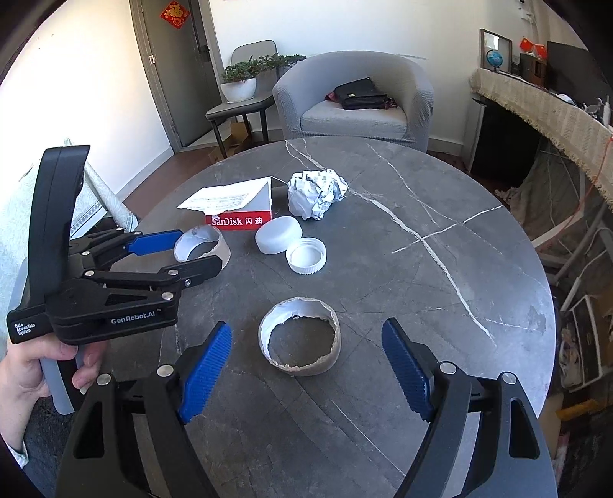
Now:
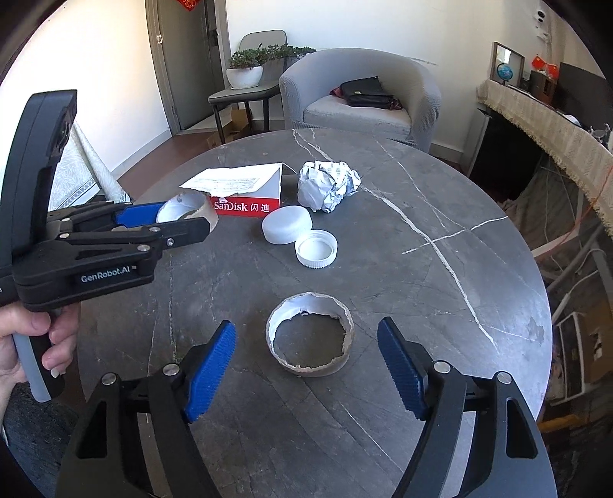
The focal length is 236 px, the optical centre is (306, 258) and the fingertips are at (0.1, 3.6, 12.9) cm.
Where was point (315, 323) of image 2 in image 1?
[307, 326]
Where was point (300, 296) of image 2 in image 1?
[289, 301]
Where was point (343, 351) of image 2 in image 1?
[331, 351]
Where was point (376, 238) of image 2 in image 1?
[366, 240]
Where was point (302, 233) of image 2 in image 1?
[292, 242]
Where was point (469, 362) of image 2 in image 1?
[464, 357]
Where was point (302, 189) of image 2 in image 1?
[292, 199]
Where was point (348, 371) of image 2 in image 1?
[339, 370]
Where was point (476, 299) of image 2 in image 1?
[470, 293]
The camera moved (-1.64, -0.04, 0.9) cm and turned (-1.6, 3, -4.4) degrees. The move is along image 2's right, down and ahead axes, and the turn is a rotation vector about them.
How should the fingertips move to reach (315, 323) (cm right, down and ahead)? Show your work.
In image 1: (307, 326)
Lens distortion: small
Corrected for the turn = (307, 326) rotated by (1.6, -3, 4.4) degrees = (290, 318)
Parallax in x = 290 − 315 = -25 px
Pixels from centre = 290 − 306 = -16 px
Depth = (focal length × move right − pixels from centre × move ahead) / parallax = (236 × (-1.64) − (-16) × 0.9) / (-25) = (-387.04 − (-14.4)) / (-25) = -372.64 / (-25) = 14.9 cm
Right of the camera = (x − centre x) × depth / focal length = (315 − 306) × 14.9 / 236 = 0.6 cm
Down from the camera = (y − centre y) × depth / focal length = (323 − 258) × 14.9 / 236 = 4.1 cm
From the fingertips = (right, down, depth) − fingertips = (0.6, 4.1, 14.9) − (0.1, 3.6, 12.9) = (0.5, 0.5, 2.0) cm
If I closed now, would that point be between the fingertips? no
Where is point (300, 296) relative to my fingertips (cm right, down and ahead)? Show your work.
In image 1: (289, 301)
Lens distortion: small
Corrected for the turn = (289, 301) rotated by (1.6, -3, 4.4) degrees = (274, 293)
Parallax in x = 274 − 300 = -26 px
Pixels from centre = 274 − 306 = -32 px
Depth = (focal length × move right − pixels from centre × move ahead) / parallax = (236 × (-1.64) − (-32) × 0.9) / (-26) = (-387.04 − (-28.8)) / (-26) = -358.24 / (-26) = 13.8 cm
Right of the camera = (x − centre x) × depth / focal length = (300 − 306) × 13.8 / 236 = -0.4 cm
Down from the camera = (y − centre y) × depth / focal length = (296 − 258) × 13.8 / 236 = 2.2 cm
From the fingertips = (right, down, depth) − fingertips = (-0.4, 2.2, 13.8) − (0.1, 3.6, 12.9) = (-0.5, -1.4, 0.9) cm
If I closed now, would that point be between the fingertips? maybe
